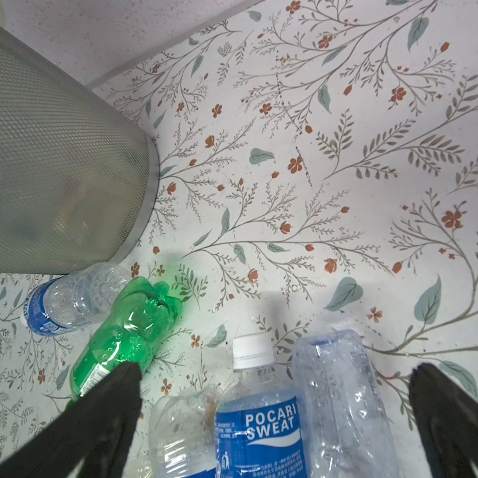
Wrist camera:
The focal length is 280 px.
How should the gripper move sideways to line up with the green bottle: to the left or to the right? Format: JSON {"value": "left"}
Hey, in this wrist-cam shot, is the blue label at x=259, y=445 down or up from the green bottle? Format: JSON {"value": "down"}
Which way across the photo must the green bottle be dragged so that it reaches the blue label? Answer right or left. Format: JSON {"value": "right"}
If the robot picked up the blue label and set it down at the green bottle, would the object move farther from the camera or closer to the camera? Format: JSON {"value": "farther"}
